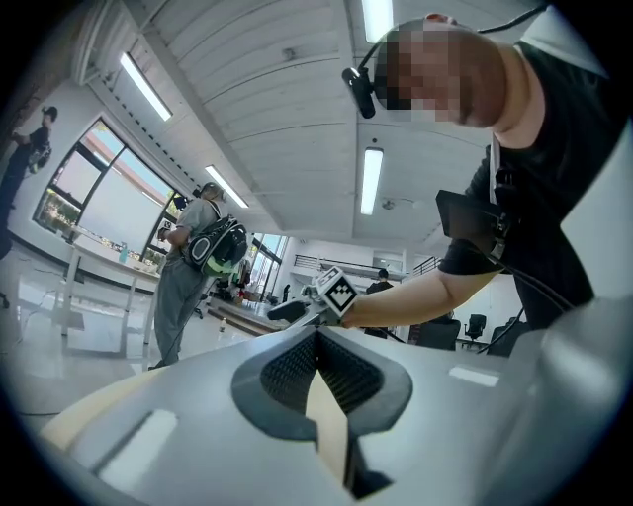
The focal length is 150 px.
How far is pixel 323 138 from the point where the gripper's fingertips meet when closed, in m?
2.315

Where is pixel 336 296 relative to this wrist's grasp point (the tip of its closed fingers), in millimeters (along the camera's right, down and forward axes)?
(29, 29, 155)

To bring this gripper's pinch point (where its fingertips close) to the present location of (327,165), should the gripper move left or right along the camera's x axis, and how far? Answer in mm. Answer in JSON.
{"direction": "right", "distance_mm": 174}

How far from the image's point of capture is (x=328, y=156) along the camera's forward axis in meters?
2.036

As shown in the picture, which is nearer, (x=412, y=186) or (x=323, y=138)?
(x=323, y=138)

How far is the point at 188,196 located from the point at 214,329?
11.874ft

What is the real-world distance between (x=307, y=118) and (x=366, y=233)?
3124mm

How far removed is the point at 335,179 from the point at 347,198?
52.1cm

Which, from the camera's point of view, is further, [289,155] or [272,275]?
[272,275]

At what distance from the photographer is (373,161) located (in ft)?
4.974

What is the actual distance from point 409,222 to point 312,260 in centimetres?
279.3

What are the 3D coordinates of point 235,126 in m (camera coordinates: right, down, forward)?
(-1.252, -1.964, 1.727)

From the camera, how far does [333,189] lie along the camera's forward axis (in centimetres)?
272.4

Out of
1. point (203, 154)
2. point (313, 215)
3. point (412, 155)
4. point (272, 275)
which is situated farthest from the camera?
point (272, 275)

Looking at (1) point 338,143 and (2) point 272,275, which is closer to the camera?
(1) point 338,143

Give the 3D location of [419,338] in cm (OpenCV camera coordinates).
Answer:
(88.7, 74.5, 102.5)

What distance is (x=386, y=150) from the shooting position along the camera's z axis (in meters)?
1.657

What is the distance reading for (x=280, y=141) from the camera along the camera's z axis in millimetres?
1957

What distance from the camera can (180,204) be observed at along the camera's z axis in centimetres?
305.6

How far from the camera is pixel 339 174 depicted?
91.70 inches

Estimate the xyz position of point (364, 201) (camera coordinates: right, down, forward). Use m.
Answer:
(0.770, -0.826, 2.271)

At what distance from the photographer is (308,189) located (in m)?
2.926

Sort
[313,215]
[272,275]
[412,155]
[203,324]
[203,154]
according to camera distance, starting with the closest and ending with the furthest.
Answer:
1. [412,155]
2. [203,324]
3. [203,154]
4. [313,215]
5. [272,275]

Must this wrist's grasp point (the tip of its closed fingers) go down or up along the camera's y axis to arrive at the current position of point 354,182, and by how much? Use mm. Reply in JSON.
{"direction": "up", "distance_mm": 1220}

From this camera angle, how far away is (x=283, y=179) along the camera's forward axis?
2819 mm

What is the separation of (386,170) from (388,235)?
85.48 inches

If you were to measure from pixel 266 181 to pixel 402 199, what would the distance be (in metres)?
2.761
